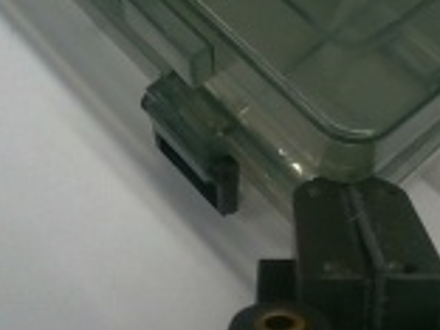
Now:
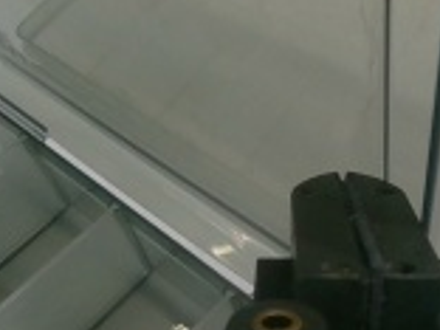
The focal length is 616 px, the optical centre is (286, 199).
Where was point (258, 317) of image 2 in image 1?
on the gripper
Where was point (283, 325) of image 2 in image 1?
on the gripper
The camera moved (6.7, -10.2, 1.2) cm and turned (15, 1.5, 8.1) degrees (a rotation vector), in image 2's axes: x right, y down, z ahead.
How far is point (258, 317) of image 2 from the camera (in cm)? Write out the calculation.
In image 1: it moves with the camera, so can't triangulate
Depth ~ 7.4 cm
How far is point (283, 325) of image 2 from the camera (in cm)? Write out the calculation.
In image 1: it moves with the camera, so can't triangulate
Depth ~ 7.4 cm
